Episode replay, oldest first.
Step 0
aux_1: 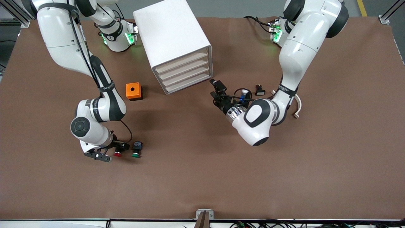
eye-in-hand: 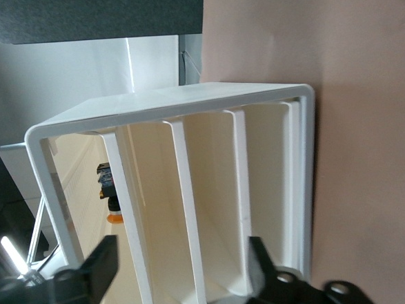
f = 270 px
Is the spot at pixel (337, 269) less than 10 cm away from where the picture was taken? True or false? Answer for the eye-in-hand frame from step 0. false
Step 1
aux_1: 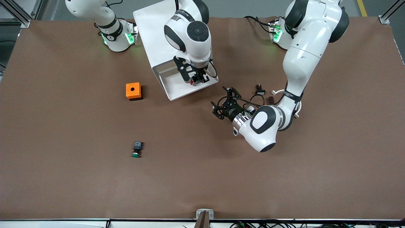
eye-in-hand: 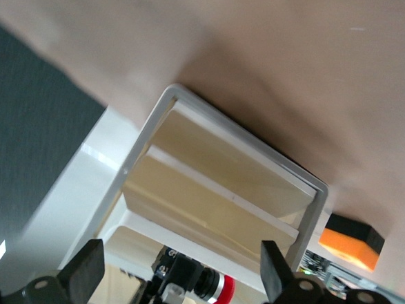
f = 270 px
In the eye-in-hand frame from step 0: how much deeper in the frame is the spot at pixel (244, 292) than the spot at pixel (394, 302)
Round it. 12 cm
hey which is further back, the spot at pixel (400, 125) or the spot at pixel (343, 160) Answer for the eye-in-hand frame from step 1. the spot at pixel (343, 160)
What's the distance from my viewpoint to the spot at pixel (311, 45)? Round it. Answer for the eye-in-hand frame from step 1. 18 cm
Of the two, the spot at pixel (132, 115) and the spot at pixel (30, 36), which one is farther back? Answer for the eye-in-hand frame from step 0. the spot at pixel (30, 36)
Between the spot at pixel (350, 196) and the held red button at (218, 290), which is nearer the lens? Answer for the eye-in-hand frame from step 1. the held red button at (218, 290)
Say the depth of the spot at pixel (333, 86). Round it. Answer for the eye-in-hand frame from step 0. 27 cm
